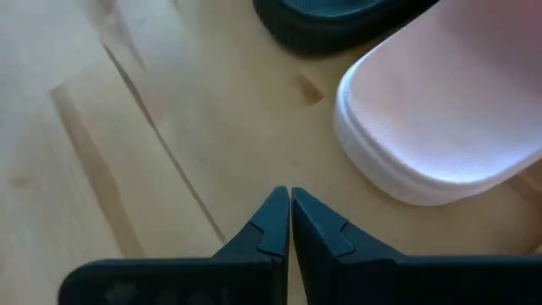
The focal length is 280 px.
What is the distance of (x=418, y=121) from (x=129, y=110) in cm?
15.7

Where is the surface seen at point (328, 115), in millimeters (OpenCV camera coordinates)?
(32, -20, 150)

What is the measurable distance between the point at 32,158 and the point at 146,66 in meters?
0.09

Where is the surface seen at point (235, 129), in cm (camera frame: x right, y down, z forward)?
(-1.9, -1.3, 15.3)

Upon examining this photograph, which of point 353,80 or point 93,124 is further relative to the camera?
point 93,124

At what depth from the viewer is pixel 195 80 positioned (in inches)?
6.56

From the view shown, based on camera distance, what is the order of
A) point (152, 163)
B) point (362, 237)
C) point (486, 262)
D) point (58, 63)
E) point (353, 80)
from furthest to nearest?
point (58, 63)
point (152, 163)
point (353, 80)
point (362, 237)
point (486, 262)

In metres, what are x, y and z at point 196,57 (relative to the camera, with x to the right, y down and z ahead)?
(-0.046, -0.060, 0.173)

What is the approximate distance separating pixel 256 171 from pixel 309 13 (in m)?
0.08

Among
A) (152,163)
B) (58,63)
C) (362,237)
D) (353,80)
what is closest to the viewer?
(362,237)

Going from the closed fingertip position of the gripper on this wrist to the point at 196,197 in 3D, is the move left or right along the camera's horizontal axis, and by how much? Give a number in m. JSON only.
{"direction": "left", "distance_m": 0.048}

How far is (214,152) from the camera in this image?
149 millimetres

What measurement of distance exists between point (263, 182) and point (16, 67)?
18.9cm

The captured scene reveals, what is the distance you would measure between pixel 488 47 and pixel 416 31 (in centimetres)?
3.6

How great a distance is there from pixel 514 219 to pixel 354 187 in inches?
2.80

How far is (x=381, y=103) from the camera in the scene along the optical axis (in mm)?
126

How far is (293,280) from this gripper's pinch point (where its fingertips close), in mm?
42

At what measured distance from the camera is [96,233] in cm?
14.1

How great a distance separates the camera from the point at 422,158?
0.380 ft

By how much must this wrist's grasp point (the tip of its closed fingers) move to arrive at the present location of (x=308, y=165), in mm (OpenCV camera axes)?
(9, -12, 33)

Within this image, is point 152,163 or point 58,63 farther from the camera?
point 58,63

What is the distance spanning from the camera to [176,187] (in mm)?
145

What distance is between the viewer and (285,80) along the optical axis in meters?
0.16

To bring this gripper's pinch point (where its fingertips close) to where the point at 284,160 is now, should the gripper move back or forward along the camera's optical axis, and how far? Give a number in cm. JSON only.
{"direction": "forward", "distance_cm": 3.5}

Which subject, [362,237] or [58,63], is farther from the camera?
[58,63]

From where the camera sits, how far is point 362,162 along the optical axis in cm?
13.2

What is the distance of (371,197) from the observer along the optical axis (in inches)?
5.24
